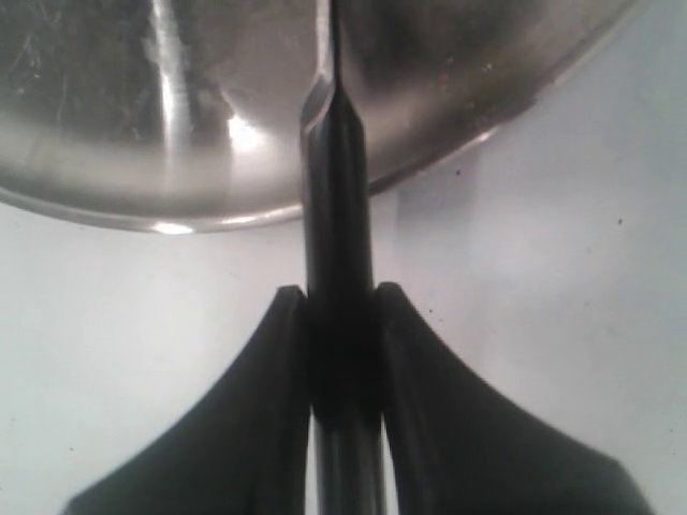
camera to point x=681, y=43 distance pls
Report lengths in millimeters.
Approximately 126 mm.
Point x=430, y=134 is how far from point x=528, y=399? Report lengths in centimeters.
I'd say 8.2 cm.
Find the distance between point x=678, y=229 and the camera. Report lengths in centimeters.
Estimated at 13.5 cm.
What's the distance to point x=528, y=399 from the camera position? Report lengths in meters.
The camera is 0.154 m from point x=528, y=399.
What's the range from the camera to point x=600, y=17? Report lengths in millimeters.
Depth: 127 mm.
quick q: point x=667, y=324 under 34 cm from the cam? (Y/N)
Y
